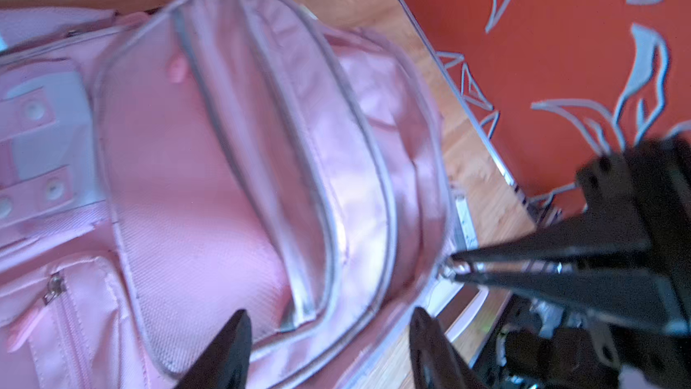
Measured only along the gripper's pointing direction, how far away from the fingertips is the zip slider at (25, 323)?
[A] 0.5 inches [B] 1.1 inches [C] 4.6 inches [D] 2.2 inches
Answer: [D]
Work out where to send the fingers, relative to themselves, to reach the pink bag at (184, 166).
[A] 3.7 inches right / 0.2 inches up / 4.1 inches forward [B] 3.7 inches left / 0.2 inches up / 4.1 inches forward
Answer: [B]
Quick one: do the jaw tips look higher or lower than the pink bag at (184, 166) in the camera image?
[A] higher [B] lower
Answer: [B]
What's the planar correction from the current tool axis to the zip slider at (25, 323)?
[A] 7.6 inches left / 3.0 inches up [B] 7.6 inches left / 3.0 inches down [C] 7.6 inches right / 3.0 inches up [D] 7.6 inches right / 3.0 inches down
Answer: [B]
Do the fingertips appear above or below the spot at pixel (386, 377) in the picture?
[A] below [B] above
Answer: [B]
